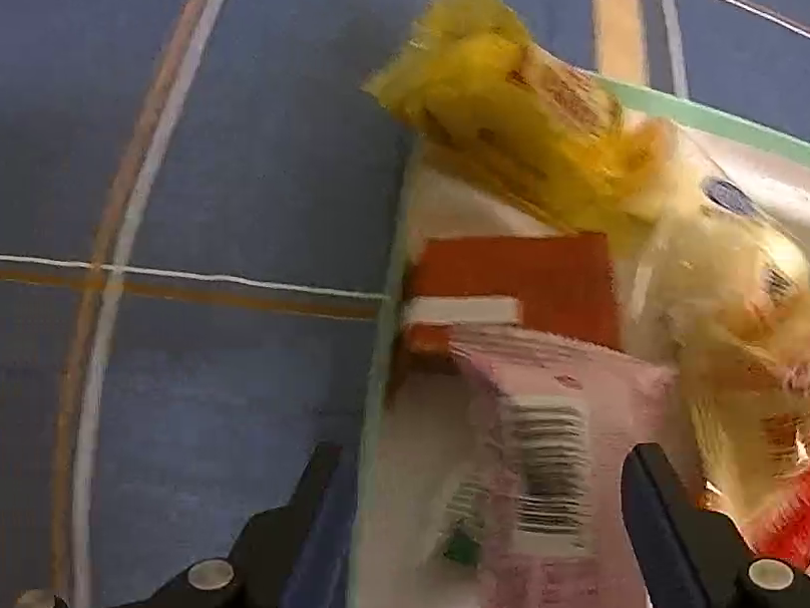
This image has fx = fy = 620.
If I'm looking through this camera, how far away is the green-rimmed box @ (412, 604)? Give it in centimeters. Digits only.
18.4
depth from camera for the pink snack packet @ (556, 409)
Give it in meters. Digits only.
0.151
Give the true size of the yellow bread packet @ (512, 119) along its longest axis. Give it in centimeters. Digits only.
10.4
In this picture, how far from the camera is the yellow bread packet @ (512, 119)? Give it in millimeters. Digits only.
198
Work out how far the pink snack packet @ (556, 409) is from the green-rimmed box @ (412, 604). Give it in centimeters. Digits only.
9.0
